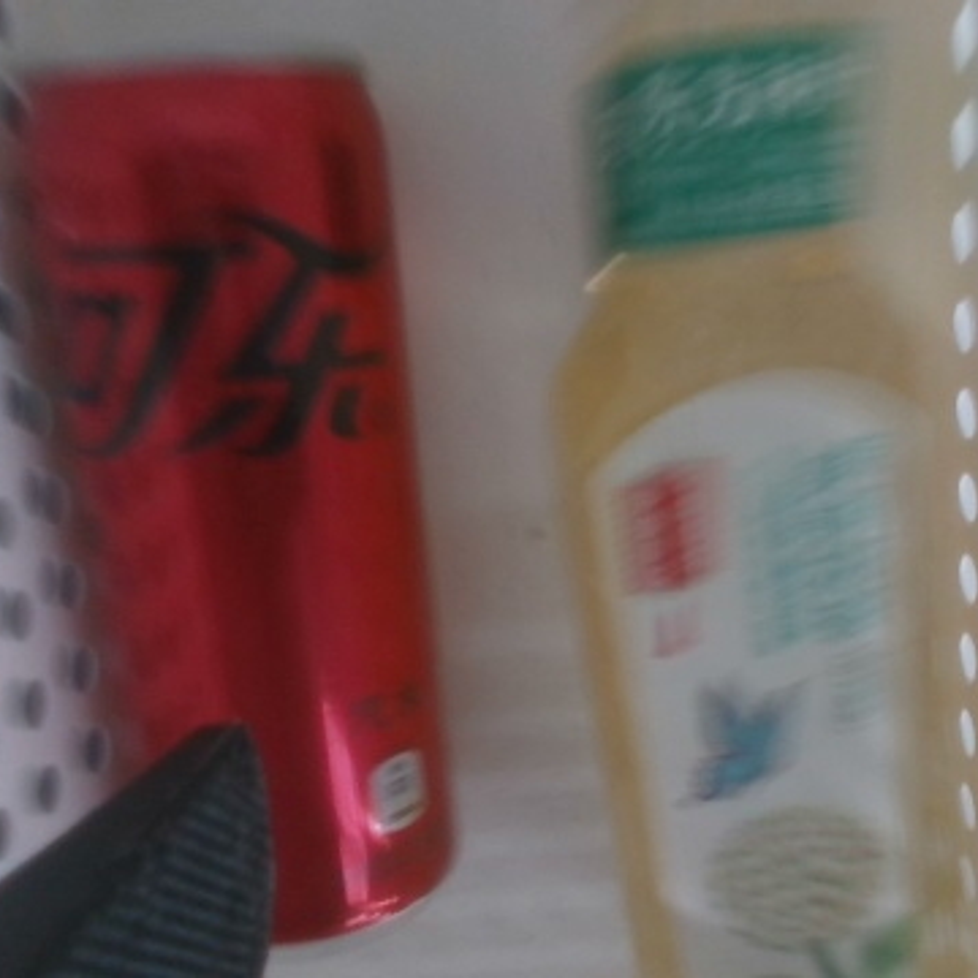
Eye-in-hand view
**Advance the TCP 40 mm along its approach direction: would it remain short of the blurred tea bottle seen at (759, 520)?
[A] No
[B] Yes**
B

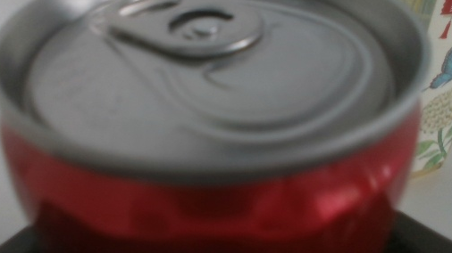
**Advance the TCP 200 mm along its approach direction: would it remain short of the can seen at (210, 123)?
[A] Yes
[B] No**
B

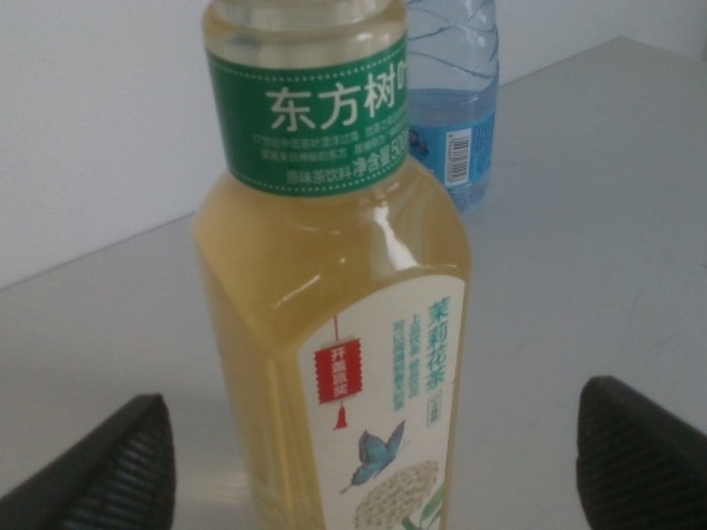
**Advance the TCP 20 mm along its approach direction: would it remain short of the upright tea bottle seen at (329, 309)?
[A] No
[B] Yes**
B

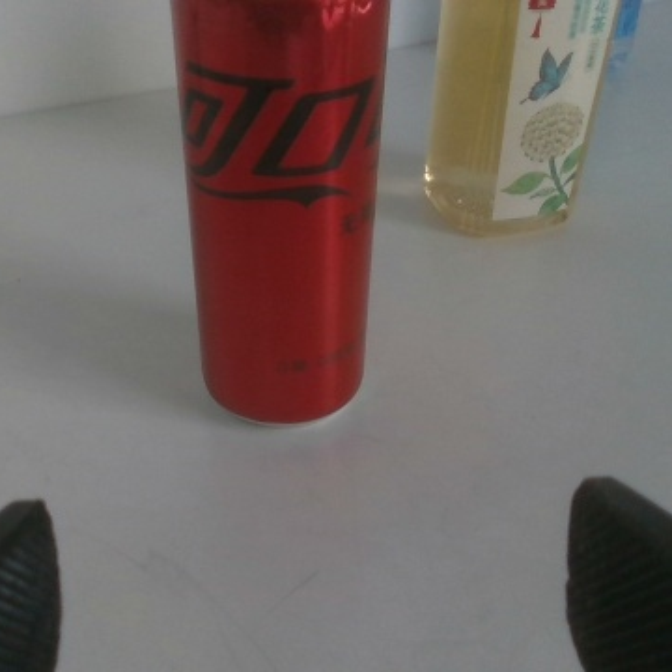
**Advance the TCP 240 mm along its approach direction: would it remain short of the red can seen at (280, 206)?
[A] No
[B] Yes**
A

